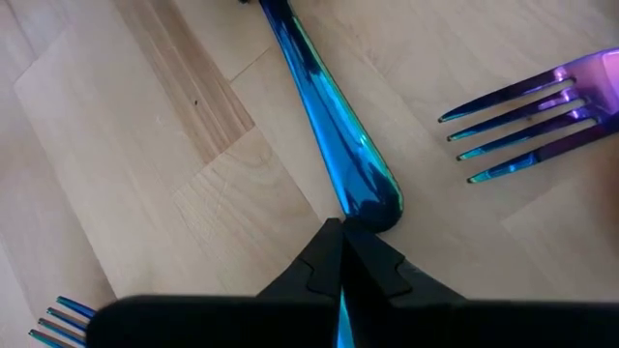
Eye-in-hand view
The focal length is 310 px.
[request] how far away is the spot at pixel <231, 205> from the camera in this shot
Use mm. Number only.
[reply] 116
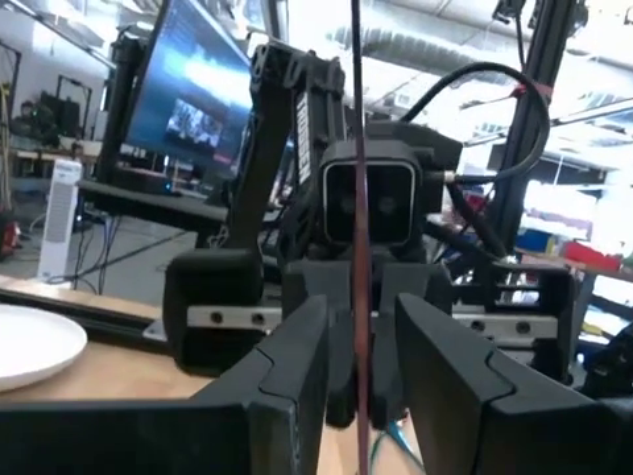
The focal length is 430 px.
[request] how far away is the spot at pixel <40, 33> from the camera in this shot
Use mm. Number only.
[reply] 4176
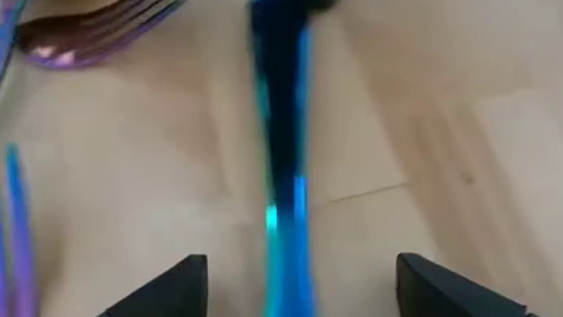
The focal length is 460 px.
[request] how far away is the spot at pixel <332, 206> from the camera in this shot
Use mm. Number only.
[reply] 121
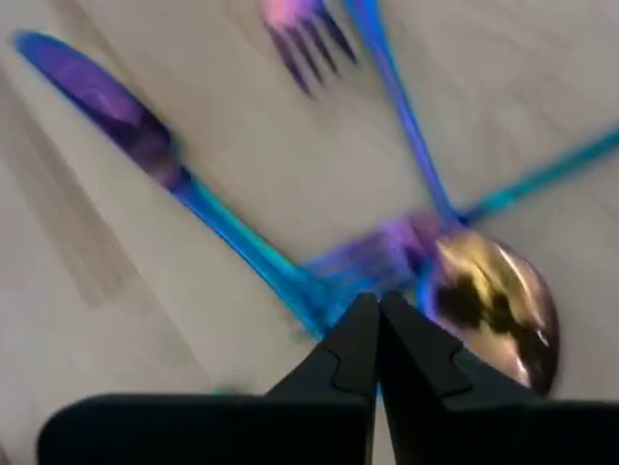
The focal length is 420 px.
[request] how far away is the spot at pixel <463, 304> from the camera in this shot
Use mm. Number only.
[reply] 131
